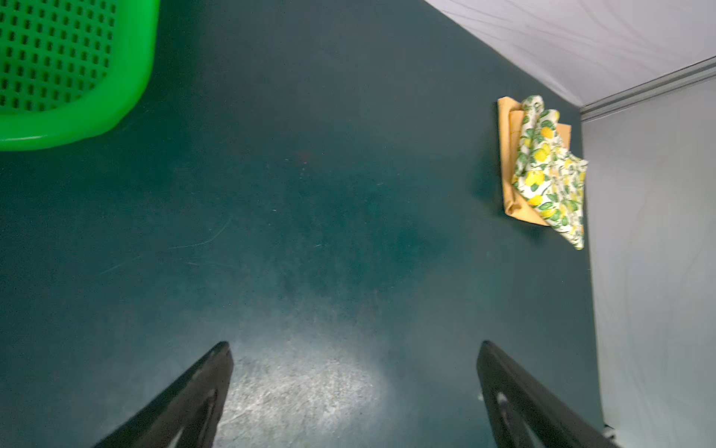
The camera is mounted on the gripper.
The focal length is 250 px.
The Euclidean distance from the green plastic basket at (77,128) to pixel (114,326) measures 152 millimetres.
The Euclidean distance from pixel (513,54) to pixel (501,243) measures 367 millimetres.
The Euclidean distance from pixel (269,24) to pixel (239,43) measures 45 millimetres.
